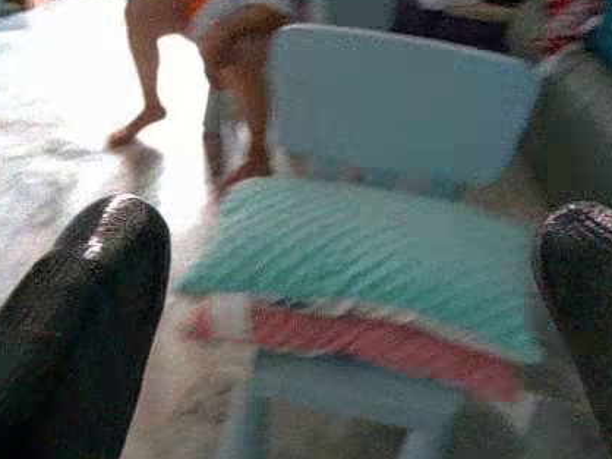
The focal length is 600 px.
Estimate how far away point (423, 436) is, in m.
0.795
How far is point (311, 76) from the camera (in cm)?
86.4
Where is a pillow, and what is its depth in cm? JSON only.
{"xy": [398, 348], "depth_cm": 74.9}
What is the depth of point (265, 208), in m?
0.791
